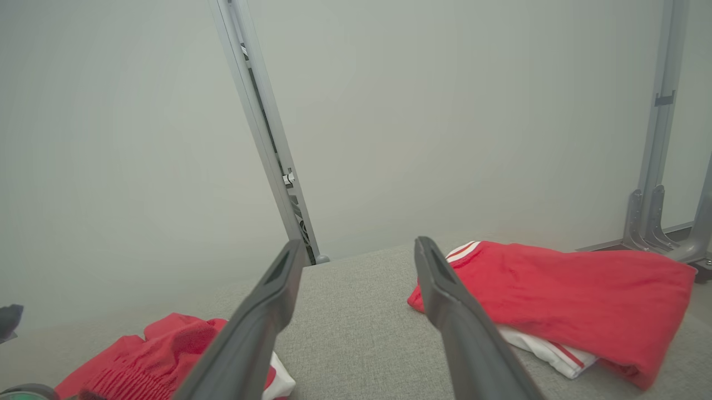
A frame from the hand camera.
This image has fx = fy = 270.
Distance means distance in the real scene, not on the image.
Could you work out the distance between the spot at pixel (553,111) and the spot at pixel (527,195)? Approximately 223 millimetres
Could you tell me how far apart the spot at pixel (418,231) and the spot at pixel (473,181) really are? Approximately 201 millimetres
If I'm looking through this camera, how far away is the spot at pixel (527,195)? Approximately 747 millimetres
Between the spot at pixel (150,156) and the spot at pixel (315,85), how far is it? Approximately 443 millimetres
